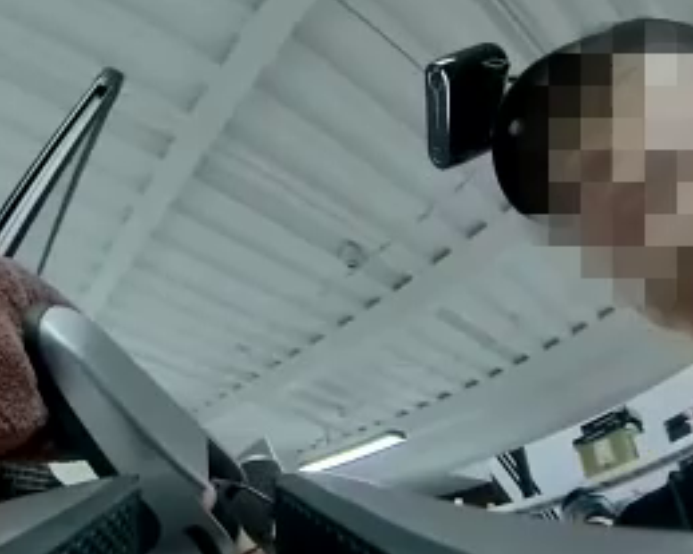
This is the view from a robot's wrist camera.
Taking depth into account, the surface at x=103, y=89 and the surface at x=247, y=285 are 207 cm apart.
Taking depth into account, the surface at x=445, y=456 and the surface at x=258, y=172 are 374 cm apart.
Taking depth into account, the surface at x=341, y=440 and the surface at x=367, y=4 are 421 cm apart.
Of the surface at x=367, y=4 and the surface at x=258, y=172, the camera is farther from the surface at x=258, y=172.
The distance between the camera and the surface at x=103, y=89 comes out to 25 cm.
